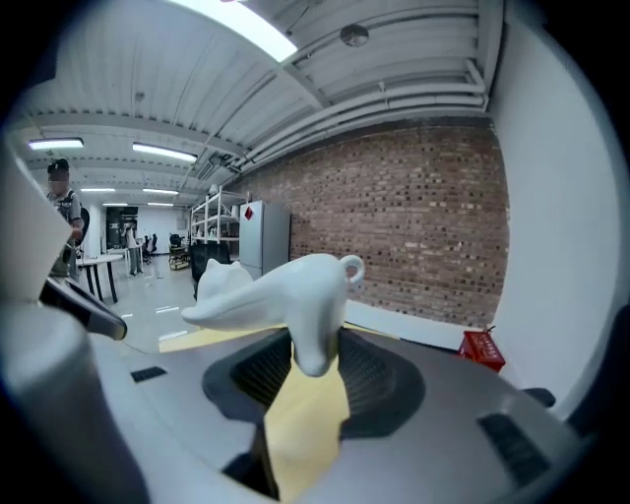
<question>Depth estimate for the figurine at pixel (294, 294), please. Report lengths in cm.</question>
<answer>9.7cm.</answer>
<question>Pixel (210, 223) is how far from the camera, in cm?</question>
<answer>305.4cm.</answer>
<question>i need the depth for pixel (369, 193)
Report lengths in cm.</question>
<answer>149.2cm.</answer>
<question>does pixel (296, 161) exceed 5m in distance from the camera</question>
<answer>Nope.</answer>
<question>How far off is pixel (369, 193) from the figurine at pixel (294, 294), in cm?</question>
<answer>166.7cm.</answer>
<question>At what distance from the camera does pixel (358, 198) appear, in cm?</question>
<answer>156.7cm.</answer>
